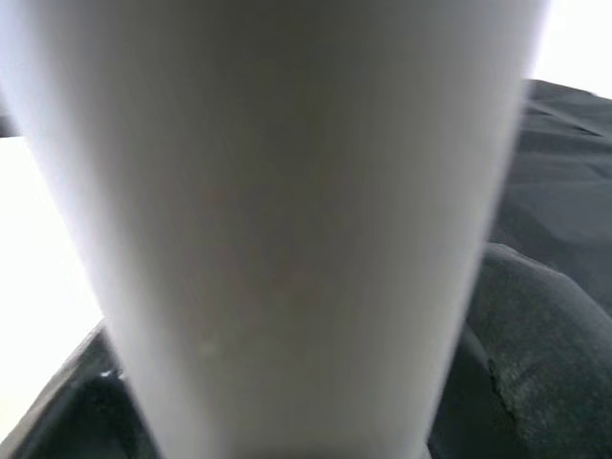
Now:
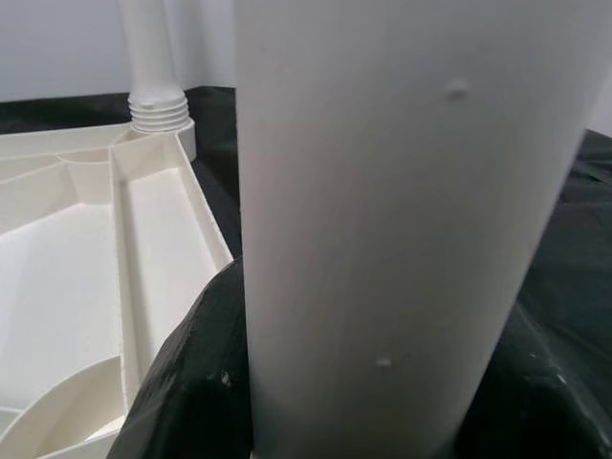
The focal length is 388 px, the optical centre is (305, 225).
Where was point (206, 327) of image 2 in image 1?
on the gripper
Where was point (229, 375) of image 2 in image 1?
on the gripper
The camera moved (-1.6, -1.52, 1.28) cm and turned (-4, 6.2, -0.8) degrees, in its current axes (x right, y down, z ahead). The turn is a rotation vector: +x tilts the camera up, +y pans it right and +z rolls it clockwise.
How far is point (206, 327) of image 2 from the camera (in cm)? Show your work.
Match in image 1: it moves with the camera, so can't triangulate
Depth ≈ 6.0 cm
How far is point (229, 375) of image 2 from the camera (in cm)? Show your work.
Match in image 1: it moves with the camera, so can't triangulate
Depth ≈ 5.5 cm
